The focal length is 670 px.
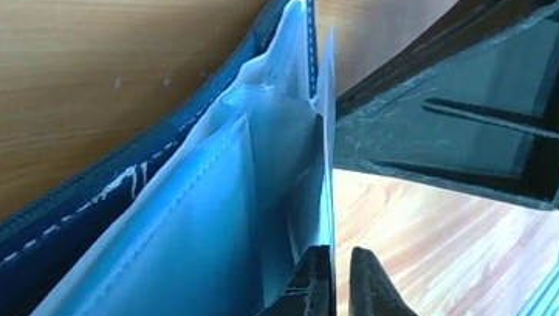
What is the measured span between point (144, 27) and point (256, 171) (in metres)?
0.038

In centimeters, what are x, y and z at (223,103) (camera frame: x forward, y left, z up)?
(15.1, 1.2, 1.2)

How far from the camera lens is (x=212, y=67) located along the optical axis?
0.546ft

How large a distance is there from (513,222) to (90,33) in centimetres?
40.7

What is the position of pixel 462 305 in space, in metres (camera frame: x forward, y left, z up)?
(0.399, -0.112, -0.091)

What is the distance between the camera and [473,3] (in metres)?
0.205

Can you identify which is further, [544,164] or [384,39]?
[384,39]

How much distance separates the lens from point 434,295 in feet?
1.137

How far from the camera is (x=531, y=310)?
23.86 inches

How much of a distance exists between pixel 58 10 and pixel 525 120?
0.139 meters

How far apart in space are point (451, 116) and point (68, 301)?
12.8 centimetres

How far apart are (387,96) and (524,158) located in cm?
5.5

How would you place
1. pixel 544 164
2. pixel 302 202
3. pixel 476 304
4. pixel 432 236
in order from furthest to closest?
pixel 476 304
pixel 432 236
pixel 544 164
pixel 302 202

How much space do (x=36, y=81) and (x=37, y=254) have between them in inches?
1.23

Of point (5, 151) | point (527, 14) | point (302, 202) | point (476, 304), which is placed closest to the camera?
point (5, 151)

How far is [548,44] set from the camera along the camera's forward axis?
19.8 cm

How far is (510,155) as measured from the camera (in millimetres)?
209

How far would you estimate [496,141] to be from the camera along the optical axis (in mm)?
206

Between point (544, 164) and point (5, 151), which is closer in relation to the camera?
point (5, 151)

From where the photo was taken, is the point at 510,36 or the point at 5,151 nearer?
the point at 5,151

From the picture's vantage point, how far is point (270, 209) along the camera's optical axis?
15.1 cm

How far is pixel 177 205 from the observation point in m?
0.129

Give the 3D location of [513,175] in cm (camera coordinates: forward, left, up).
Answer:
(21.1, -7.6, -0.6)
